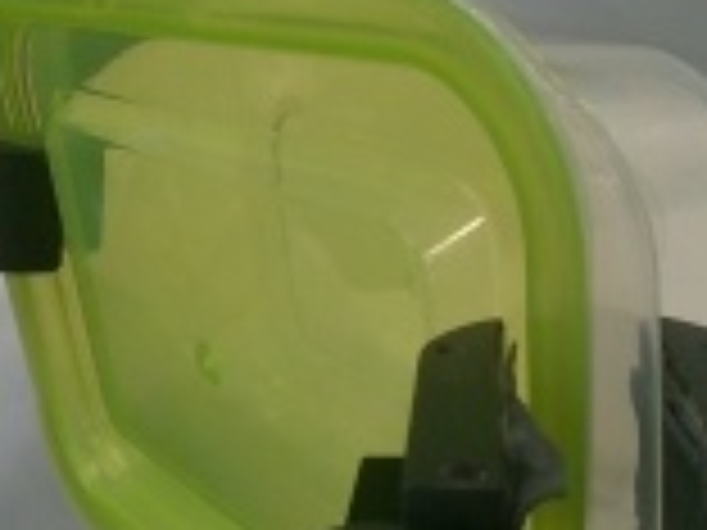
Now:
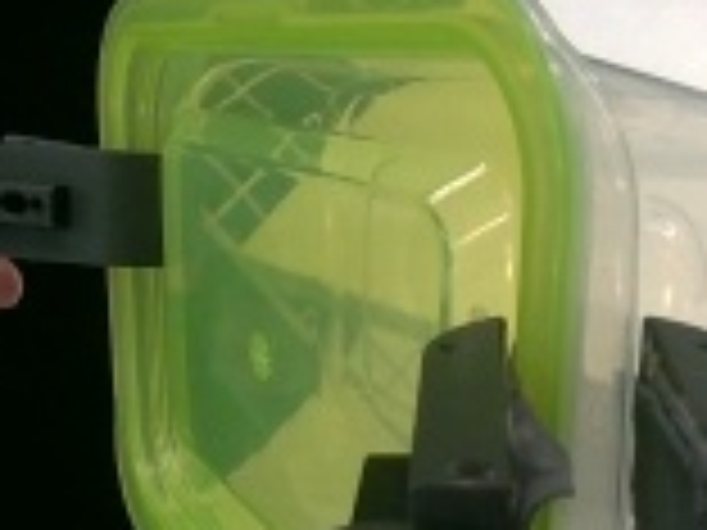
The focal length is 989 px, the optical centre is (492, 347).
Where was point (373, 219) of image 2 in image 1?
moved
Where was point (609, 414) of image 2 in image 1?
moved
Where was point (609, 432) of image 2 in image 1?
moved
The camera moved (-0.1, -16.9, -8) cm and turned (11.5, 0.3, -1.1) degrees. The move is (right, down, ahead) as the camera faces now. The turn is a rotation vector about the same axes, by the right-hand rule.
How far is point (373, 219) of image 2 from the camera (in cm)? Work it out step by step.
Same point in image 1: it moved, so can't triangulate
Depth by eye ≈ 17.4 cm
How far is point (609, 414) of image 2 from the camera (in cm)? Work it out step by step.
Same point in image 1: it moved, so can't triangulate
Depth by eye ≈ 9.6 cm
